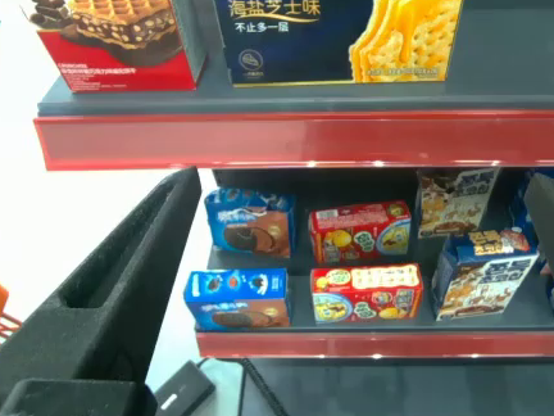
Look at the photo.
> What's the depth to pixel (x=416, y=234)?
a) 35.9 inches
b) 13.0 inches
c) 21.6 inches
c
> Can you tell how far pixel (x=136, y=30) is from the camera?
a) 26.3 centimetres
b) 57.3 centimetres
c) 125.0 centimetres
a
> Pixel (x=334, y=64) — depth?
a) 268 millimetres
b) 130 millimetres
a
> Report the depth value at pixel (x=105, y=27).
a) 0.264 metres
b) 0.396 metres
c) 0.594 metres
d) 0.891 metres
a
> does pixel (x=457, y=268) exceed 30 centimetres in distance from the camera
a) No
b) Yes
b
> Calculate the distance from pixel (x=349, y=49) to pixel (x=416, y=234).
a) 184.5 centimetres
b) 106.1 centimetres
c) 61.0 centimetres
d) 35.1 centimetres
d
